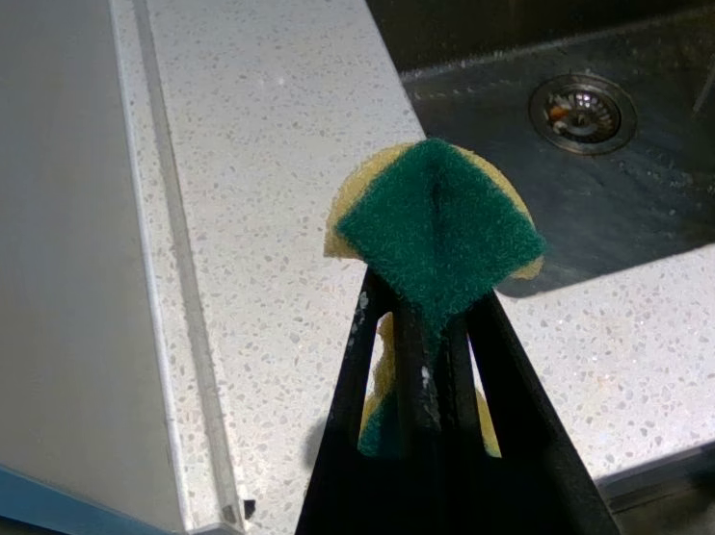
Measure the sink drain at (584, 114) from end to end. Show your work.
Physical span ~ 11.8 cm
Edge pixels: (532, 97), (634, 131)
Span in the image = sqrt((634 - 532)**2 + (131 - 97)**2) = 108 px
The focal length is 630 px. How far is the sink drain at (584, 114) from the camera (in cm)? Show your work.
Depth = focal length * physical span / span in the image = 630 * 11.8 / 108 = 68.8 cm
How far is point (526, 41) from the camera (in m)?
0.715
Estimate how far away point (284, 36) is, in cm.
44.5
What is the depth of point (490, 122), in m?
0.697
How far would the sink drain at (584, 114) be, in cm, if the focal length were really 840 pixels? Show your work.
Depth = focal length * physical span / span in the image = 840 * 11.8 / 108 = 91.8 cm
